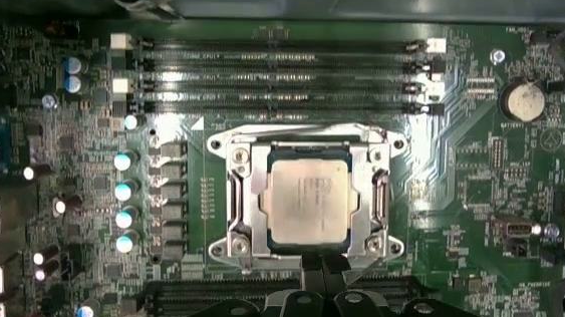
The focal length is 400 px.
(1) Is the round silver coin battery thinner than 2 inches across? Answer yes or no.
Solution: yes
(2) Answer up or down. In the frame, which way is the green motherboard @ (481,175) from the round silver coin battery?
Solution: down
(3) Compared to the round silver coin battery, does the cpu cover @ (306,142) lie to the left or the right in this wrist-camera image?
Solution: left
(4) which way would the green motherboard @ (481,175) have to go, left or right, to be in the middle of the frame horizontally?
Solution: left
